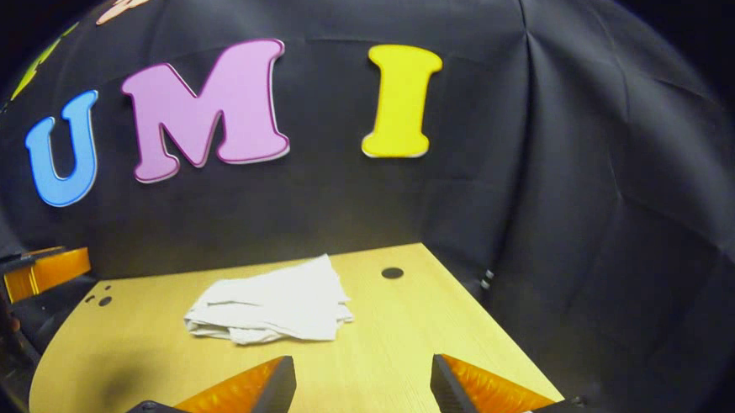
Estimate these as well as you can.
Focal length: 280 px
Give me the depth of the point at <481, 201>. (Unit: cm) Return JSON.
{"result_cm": 70}

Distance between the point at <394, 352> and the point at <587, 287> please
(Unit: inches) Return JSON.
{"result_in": 18}

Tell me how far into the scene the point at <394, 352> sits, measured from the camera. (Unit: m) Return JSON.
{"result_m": 0.38}

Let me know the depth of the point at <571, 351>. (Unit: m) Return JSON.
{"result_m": 0.43}

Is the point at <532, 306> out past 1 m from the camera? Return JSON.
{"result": false}

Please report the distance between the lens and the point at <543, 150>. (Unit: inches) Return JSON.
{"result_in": 22}

